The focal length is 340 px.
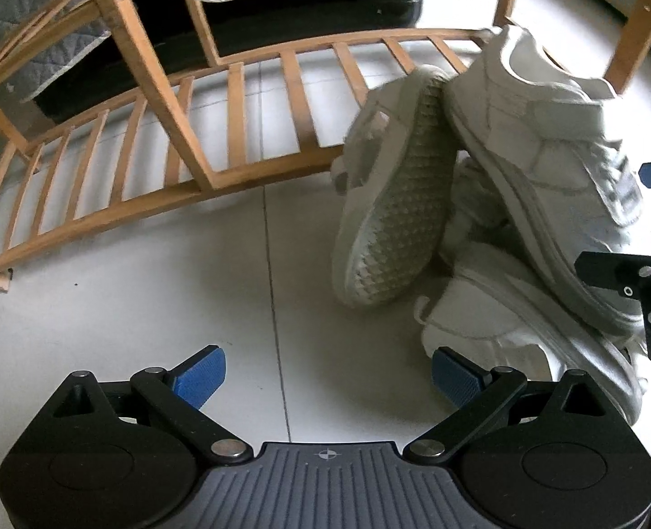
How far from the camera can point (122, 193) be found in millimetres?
326

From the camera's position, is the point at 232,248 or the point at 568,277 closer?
the point at 568,277

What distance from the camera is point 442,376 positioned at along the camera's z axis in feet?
0.40

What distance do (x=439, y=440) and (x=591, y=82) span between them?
230 millimetres

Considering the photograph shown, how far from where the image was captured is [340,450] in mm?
61

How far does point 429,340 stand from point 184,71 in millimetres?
465

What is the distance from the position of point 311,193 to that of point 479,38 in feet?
1.27

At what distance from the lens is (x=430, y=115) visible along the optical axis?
230 mm

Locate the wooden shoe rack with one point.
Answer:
(221, 108)

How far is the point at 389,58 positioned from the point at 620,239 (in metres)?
0.42

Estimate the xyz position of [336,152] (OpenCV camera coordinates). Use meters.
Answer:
(0.010, -0.103, 0.306)

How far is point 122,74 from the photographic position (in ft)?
1.37

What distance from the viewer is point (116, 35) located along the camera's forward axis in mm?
141

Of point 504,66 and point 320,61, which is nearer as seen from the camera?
point 504,66

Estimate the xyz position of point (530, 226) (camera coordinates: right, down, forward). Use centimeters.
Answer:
(12.3, -2.3, 17.8)

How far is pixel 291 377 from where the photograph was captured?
27.6 cm

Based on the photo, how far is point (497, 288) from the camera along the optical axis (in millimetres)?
199

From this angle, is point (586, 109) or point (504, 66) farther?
point (504, 66)
